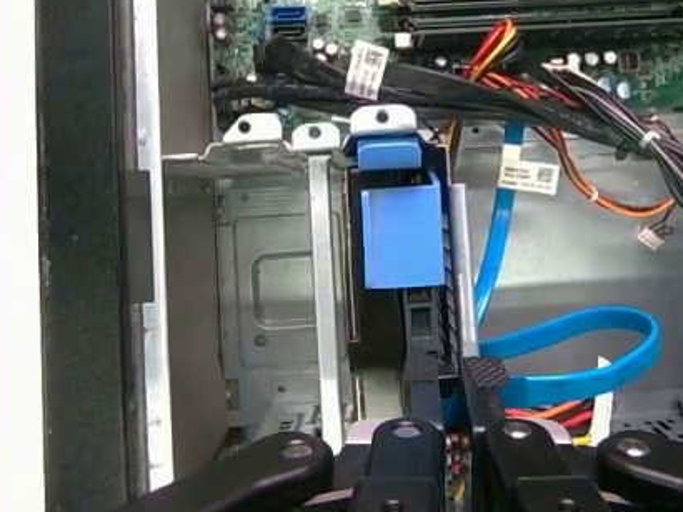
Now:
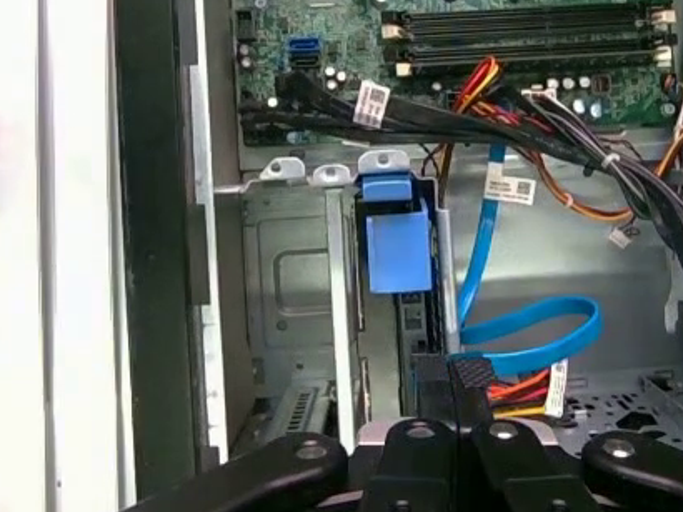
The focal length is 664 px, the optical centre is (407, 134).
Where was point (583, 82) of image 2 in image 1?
[609, 57]
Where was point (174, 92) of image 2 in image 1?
[110, 24]
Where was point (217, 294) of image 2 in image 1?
[163, 289]
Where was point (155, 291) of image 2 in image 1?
[79, 283]
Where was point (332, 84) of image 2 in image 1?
[320, 56]
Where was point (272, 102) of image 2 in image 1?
[250, 78]
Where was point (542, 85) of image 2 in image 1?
[562, 60]
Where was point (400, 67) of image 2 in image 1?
[399, 37]
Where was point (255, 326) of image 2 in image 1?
[230, 341]
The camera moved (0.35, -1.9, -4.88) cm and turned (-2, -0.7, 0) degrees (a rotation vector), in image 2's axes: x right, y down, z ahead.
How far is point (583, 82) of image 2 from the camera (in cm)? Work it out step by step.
Match in image 1: (609, 57)
Lens distortion: small
With the camera's turn undone = (609, 57) rotated by (2, 0.7, 0) degrees = (619, 33)
Disparity in y = 33 − 82 = -49 px
Pixels from centre = 33 − 134 = -101 px
Depth = (focal length × move down − pixels from centre × move ahead) ÷ disparity = (664 × (-1.9) − (-101) × (-4.88)) ÷ (-49) = (-1261.6 − 492.88) ÷ (-49) = -1754.48 ÷ (-49) = 35.8 cm
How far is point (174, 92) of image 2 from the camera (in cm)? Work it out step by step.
Match in image 1: (110, 24)
Lens distortion: small
With the camera's turn undone = (110, 24) rotated by (2, 0.7, 0) degrees = (118, 1)
Disparity in y = 1 − 92 = -91 px
Pixels from centre = 1 − 134 = -133 px
Depth = (focal length × move down − pixels from centre × move ahead) ÷ disparity = (664 × (-1.9) − (-133) × (-4.88)) ÷ (-91) = (-1261.6 − 649.04) ÷ (-91) = -1910.64 ÷ (-91) = 21.0 cm
